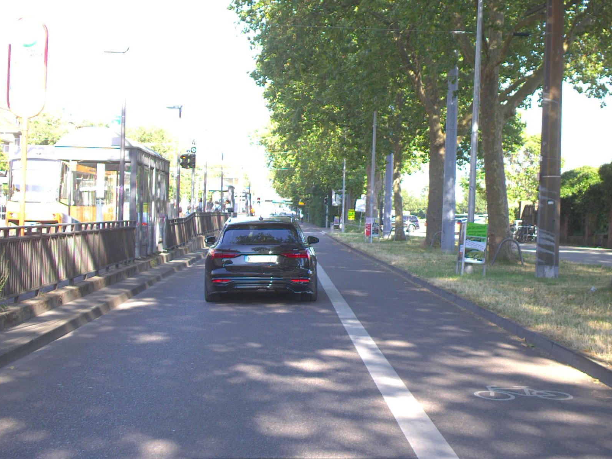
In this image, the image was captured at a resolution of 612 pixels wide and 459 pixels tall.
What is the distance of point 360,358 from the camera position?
13450 millimetres

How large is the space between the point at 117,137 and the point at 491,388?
1903 centimetres

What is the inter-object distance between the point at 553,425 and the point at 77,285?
12.1 m

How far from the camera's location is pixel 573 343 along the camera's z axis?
45.1ft

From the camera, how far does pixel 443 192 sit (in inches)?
2051

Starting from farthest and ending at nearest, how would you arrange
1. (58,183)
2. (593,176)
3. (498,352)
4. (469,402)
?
1. (593,176)
2. (58,183)
3. (498,352)
4. (469,402)

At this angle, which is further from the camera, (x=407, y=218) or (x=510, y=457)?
(x=407, y=218)

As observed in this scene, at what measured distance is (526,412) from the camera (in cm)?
989

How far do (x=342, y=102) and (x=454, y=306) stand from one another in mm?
48896

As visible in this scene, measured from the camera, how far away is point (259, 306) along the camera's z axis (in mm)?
20645

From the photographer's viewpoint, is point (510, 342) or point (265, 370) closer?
point (265, 370)

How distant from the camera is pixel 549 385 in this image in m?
11.4

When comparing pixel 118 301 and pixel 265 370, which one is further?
pixel 118 301

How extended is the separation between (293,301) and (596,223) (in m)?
45.6

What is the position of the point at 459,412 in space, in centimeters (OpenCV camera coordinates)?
(116, 138, 995)

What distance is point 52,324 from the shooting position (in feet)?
51.8

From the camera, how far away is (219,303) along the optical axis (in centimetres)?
2132

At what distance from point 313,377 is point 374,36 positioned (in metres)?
37.5

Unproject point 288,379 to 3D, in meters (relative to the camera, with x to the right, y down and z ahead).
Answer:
(-0.16, 1.33, 11.66)

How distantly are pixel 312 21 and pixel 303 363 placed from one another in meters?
25.3

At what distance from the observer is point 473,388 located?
444 inches

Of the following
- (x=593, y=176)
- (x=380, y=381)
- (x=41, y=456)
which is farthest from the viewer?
(x=593, y=176)

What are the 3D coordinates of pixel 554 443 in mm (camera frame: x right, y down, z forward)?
(1632, 1395, 8617)
